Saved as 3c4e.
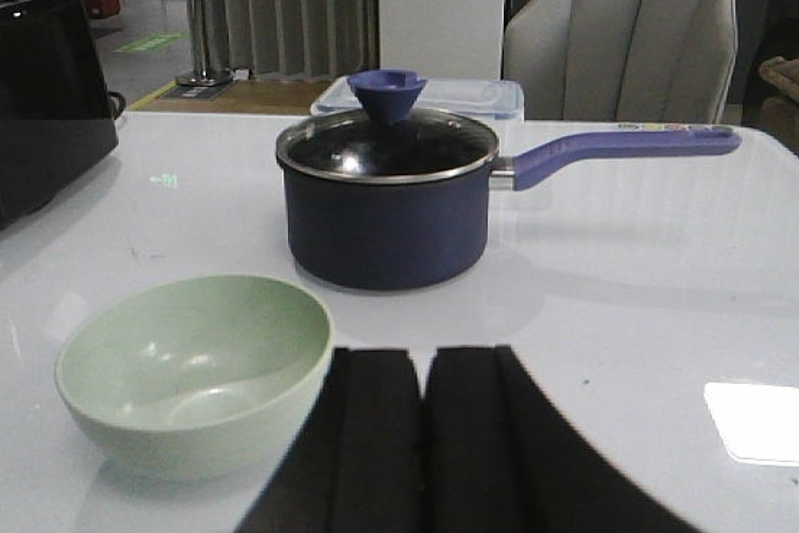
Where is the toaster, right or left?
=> Left.
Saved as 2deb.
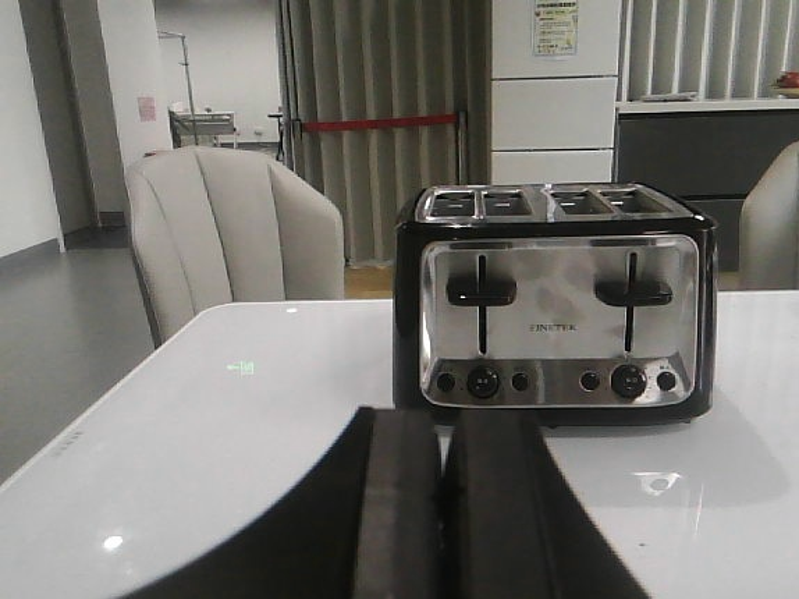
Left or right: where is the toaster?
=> Right.
